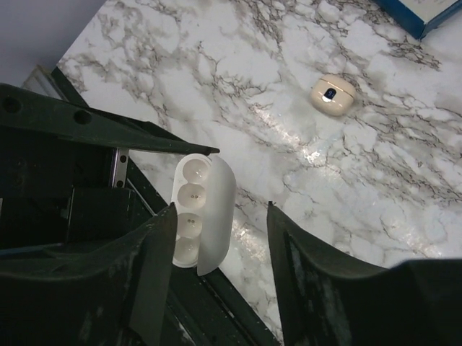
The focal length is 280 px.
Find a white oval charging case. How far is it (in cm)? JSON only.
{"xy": [204, 182], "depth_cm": 16.3}
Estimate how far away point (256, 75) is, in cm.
41.9
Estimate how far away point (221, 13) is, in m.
0.457
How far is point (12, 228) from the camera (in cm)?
17.1
